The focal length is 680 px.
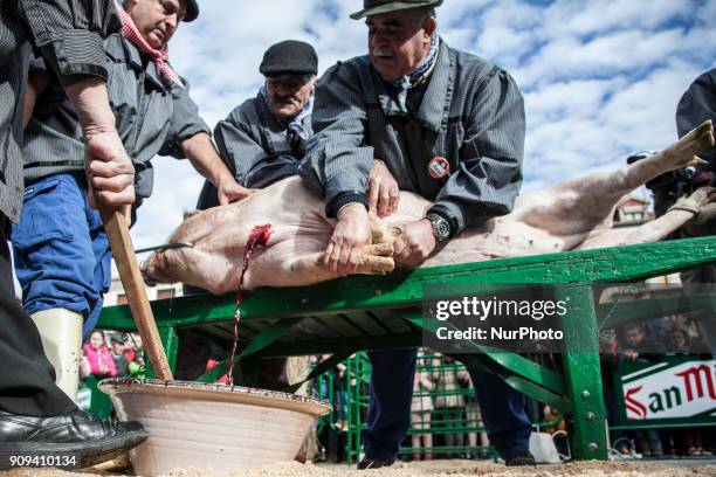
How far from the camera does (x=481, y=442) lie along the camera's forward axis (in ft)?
25.5

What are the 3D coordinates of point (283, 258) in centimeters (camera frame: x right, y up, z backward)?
(-35, -10, -316)

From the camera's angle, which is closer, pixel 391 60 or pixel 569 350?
pixel 569 350

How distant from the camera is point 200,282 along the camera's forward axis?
3.42 metres

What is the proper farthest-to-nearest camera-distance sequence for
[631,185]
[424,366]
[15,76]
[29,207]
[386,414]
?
[424,366] → [386,414] → [631,185] → [29,207] → [15,76]

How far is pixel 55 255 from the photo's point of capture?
2525 mm

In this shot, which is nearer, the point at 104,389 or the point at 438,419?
the point at 104,389

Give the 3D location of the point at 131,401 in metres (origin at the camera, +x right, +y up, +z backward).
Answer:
(-0.73, -0.52, -2.17)

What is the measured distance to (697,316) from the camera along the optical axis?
3.84 meters

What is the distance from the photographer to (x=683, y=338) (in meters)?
7.25

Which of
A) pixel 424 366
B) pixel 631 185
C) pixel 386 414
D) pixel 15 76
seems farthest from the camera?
pixel 424 366

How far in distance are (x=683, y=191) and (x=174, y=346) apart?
10.1 ft

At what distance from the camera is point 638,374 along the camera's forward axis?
22.6 ft

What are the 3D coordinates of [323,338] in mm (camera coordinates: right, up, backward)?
(-199, -576, -3893)

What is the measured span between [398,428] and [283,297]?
1262 millimetres

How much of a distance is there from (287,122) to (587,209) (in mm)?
1931

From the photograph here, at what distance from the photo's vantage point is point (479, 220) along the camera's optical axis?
3.29 metres

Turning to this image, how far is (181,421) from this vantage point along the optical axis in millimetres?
2121

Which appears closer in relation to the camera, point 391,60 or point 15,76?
point 15,76

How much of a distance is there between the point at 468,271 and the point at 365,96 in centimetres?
115

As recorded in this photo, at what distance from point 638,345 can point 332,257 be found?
235 inches

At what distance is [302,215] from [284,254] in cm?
23

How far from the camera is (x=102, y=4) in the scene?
2133 millimetres
